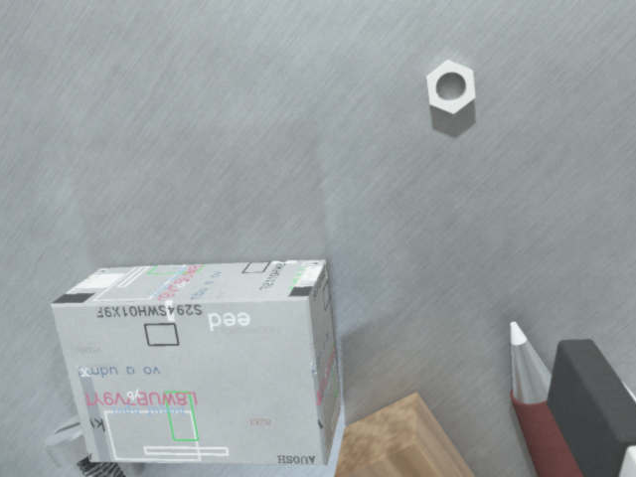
Is the nut at column 465, row 95 or the bolt at column 74, row 450 the nearer one?
Answer:
the nut
Which sits in front relative to the camera, pixel column 424, row 318 or pixel column 631, row 47?
Answer:
pixel column 631, row 47
Give the depth of the box at column 203, row 363 relative to the camera. Answer in centimeters.
Answer:
18.5 cm
In this picture, how far from the camera is pixel column 432, row 17 (centimeters)?
Answer:
17.4 cm
Tell me the distance between the camera and pixel column 565, row 196. Answer in centimeters.
Answer:
18.3 cm
What is the distance between pixel column 631, row 47 and the nut at column 465, row 95, measured point to point (centimeters)?
Answer:
4.7 cm
From the camera, how far is pixel column 123, row 211 (centimeters)?
Answer:
21.0 cm
